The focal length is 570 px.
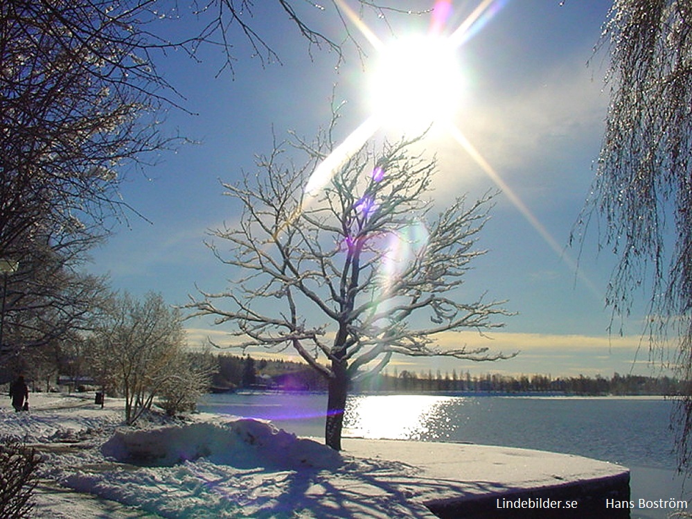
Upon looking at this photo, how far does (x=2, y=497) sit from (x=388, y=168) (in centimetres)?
1364

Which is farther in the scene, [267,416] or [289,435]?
[267,416]

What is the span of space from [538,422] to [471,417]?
50.1ft

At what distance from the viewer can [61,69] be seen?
14.0 feet

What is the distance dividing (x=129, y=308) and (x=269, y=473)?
2450cm

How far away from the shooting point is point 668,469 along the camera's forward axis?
24.7 meters

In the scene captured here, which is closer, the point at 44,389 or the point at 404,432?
the point at 404,432

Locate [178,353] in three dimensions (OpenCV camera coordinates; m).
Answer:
(-10.54, 5.88, 36.10)

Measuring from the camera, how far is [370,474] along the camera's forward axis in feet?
37.9

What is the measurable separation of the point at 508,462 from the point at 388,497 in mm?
5522

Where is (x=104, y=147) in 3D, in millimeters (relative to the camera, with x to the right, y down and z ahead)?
(-2177, -1004, 5169)

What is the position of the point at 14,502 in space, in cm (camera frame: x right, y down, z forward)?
(-264, 194, 457)

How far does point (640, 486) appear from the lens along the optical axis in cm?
1999

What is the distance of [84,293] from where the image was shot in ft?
77.3

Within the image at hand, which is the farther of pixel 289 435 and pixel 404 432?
pixel 404 432

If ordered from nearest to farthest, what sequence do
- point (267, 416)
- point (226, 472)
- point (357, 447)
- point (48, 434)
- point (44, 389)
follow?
point (226, 472), point (357, 447), point (48, 434), point (267, 416), point (44, 389)

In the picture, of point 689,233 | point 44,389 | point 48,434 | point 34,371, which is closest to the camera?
point 689,233

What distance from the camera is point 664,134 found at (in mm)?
4901

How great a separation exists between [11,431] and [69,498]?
1390 cm

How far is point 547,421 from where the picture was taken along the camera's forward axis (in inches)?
2353

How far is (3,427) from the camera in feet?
66.6

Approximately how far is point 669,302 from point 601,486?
854 centimetres

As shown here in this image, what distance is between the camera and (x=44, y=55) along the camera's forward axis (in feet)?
13.6
